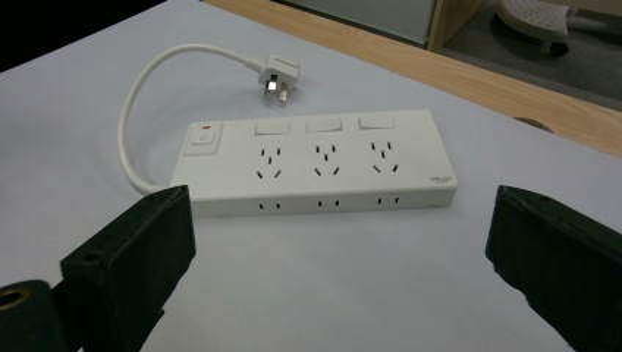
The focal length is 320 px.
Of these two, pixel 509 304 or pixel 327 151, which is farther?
pixel 327 151

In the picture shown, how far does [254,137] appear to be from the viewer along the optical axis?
0.879 feet

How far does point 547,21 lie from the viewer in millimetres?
1396

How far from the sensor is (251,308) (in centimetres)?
20.3

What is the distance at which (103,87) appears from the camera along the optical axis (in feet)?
1.239

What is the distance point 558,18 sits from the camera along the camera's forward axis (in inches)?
55.29

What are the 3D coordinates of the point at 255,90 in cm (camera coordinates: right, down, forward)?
(-6.0, -9.5, 35.3)

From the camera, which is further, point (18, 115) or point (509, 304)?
point (18, 115)

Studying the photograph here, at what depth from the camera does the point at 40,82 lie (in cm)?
39.3

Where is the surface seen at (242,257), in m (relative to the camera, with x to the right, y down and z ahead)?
(-0.048, 0.058, 0.226)

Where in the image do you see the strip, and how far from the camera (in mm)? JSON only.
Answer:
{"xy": [316, 166], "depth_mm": 243}

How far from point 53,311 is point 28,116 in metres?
0.413

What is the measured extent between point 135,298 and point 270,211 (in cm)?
17.9

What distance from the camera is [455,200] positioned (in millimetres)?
244

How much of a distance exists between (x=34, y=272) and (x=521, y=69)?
5.524 feet

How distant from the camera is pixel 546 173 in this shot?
0.835 ft

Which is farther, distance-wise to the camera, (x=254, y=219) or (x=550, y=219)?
(x=254, y=219)

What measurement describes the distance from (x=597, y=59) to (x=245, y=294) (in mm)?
1843
